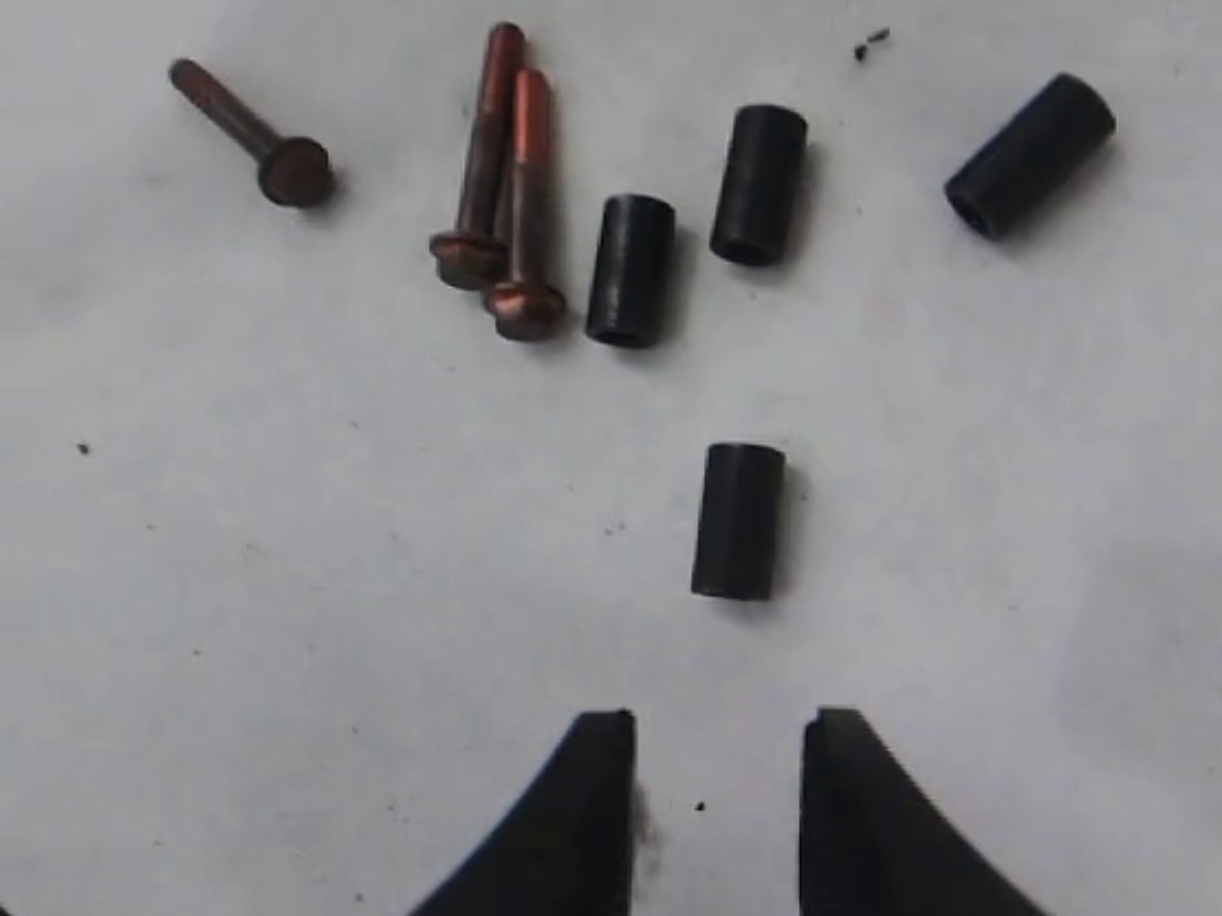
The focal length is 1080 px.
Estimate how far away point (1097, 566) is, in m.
0.223
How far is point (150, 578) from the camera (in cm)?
29.6
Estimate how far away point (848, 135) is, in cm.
25.8
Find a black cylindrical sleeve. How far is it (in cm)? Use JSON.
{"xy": [743, 518], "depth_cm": 23.7}
